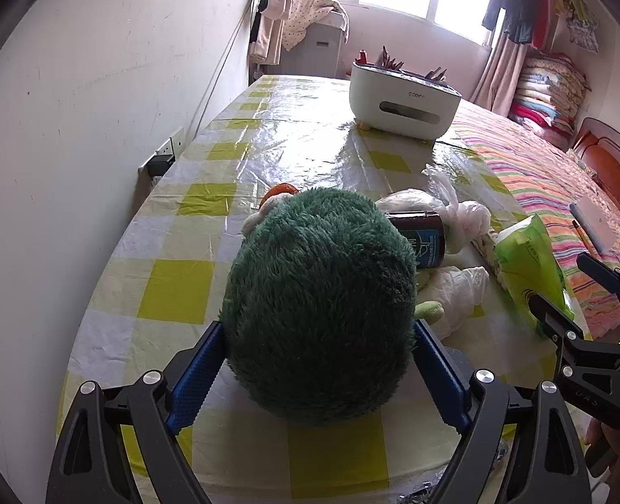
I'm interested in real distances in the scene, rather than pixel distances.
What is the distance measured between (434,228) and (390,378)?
0.357 ft

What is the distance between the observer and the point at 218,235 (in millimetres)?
215

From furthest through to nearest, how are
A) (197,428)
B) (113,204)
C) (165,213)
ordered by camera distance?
1. (113,204)
2. (165,213)
3. (197,428)

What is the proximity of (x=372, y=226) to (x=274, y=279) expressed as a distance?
0.130 ft

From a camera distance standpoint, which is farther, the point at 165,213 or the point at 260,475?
the point at 165,213

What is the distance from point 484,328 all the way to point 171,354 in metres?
0.241

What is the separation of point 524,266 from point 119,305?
12.75 inches

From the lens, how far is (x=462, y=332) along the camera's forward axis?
169 millimetres

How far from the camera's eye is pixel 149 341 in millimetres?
144

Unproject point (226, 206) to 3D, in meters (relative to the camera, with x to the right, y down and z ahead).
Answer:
(-0.084, -0.045, 0.242)

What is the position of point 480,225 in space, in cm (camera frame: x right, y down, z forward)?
(15.1, -2.4, 18.9)

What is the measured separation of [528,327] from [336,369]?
0.224 metres

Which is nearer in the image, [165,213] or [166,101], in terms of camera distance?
[165,213]

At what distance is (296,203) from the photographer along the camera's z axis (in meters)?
0.103

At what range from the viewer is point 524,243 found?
0.147 metres

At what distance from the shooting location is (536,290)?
149mm

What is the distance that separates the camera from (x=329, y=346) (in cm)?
8.2

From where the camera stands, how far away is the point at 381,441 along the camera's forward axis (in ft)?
0.381

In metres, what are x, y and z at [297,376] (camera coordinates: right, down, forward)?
(-0.005, 0.044, 0.084)

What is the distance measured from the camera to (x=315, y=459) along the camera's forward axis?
4.25 inches

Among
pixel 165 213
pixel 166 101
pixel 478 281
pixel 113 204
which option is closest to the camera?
pixel 478 281

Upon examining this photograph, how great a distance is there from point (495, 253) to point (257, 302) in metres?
0.201

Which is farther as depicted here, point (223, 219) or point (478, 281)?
point (223, 219)
